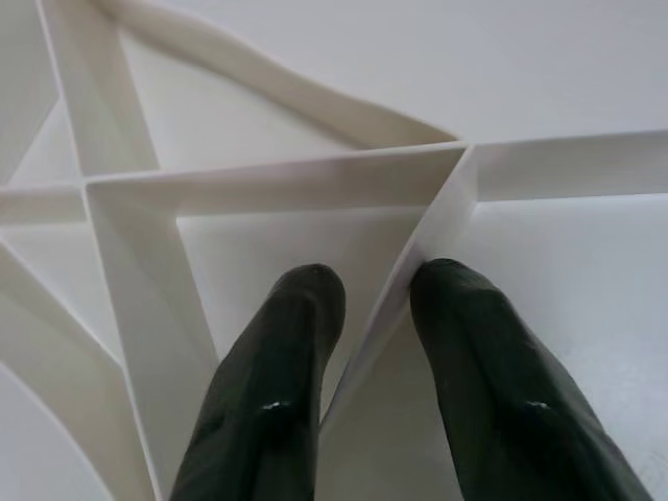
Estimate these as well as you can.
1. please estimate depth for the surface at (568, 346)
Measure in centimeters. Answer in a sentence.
The camera is 9.2 cm from the surface at (568, 346).
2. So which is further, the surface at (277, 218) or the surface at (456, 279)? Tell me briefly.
The surface at (277, 218).
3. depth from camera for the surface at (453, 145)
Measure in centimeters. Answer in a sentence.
Its depth is about 10.9 cm.
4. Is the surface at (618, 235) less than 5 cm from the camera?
No.
